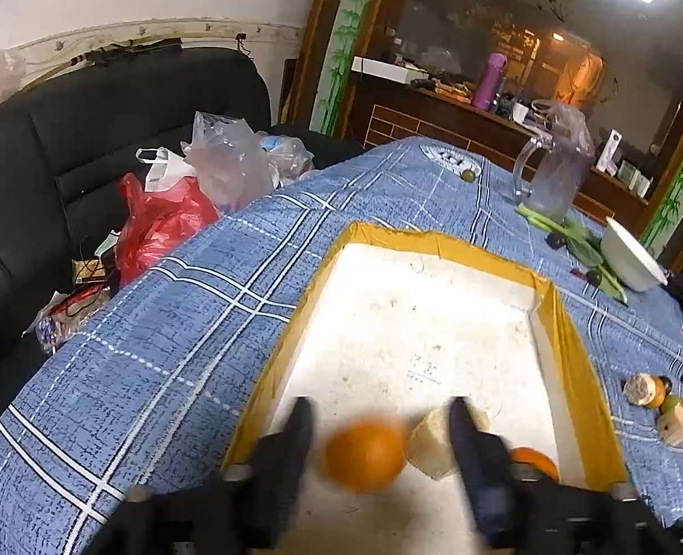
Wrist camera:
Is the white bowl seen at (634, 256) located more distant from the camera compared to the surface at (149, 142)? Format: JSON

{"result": false}

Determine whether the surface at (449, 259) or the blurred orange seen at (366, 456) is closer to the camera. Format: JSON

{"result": "blurred orange seen at (366, 456)"}

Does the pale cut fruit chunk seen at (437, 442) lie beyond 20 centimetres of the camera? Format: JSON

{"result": false}

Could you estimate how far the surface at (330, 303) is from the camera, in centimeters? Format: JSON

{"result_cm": 24.2}

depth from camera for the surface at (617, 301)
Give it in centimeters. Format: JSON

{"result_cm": 34.7}

